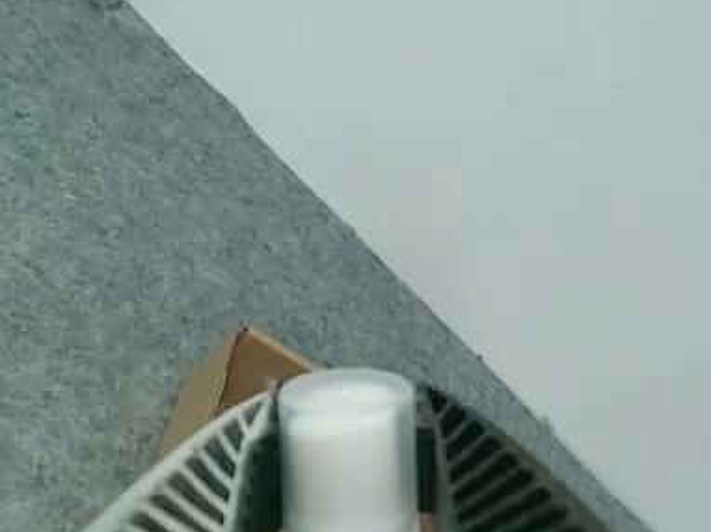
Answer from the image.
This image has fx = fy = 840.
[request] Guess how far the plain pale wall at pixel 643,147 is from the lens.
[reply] 459 mm
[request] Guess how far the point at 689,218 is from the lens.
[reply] 467 mm
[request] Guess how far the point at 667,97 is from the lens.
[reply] 447 mm
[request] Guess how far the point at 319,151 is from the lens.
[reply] 519 mm
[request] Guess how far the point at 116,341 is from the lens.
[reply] 357 mm
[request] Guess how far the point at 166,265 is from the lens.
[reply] 392 mm
